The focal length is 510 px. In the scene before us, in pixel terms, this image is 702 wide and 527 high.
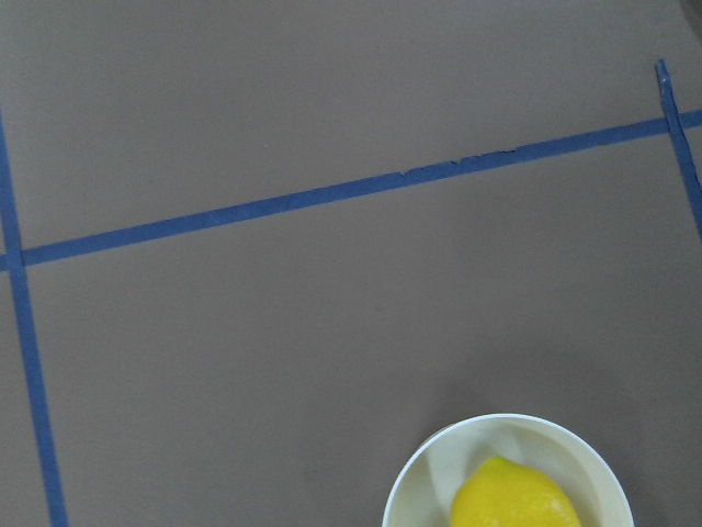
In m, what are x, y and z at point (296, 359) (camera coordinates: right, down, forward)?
(-0.032, 0.055, 0.297)

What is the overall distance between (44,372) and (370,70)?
0.265 m

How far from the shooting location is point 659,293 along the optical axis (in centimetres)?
29.6

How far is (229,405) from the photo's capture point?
29.5cm

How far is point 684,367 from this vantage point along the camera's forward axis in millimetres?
292

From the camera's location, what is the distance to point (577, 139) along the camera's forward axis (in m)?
0.306

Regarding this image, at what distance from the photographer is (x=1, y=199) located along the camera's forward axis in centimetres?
30.8

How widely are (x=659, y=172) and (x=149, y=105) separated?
31.0 centimetres

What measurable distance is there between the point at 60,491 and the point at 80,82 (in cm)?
24.4

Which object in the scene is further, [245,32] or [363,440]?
[245,32]

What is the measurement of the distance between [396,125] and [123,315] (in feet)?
0.651

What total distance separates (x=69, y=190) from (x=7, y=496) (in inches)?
7.18

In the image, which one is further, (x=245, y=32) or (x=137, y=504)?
(x=245, y=32)

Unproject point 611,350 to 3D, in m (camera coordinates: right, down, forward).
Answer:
(0.150, 0.049, 0.294)

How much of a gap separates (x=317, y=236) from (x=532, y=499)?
0.183 meters

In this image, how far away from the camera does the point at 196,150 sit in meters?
0.309

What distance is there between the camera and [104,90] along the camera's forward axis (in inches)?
12.30

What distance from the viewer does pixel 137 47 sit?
1.031 feet

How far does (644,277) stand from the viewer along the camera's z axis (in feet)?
0.975

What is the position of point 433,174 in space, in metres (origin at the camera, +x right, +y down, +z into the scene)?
(0.050, -0.055, 0.305)
